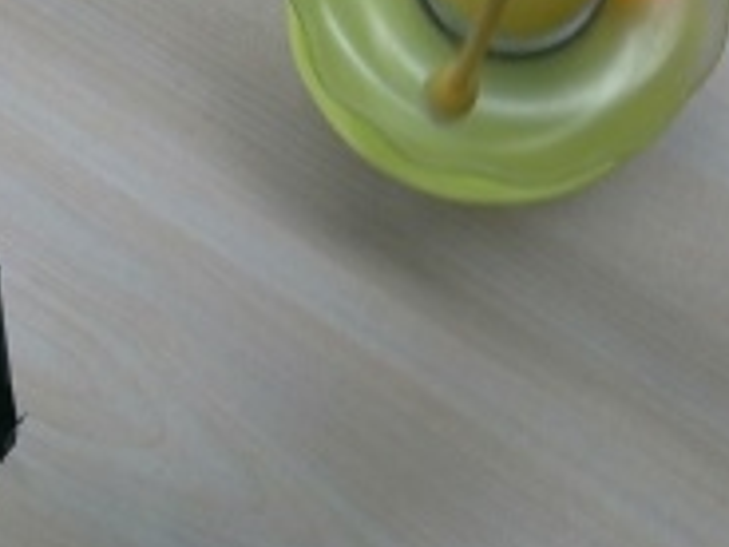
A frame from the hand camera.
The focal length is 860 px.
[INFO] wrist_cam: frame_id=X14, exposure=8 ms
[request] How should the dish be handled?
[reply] Hold it gently by the rim and keep it level so nothing on it slides or spills.
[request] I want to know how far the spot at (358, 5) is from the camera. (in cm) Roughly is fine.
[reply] 16 cm
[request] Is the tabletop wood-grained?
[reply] Yes, the surface has a visible wood-grain pattern.
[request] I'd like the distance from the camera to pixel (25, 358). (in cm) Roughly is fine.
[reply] 22 cm
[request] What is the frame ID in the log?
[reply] The frame ID is X14.
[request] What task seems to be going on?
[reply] The gripper may be about to work with the dish on the table, but the exact task isn't clear.
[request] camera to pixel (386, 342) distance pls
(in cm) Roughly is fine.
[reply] 22 cm
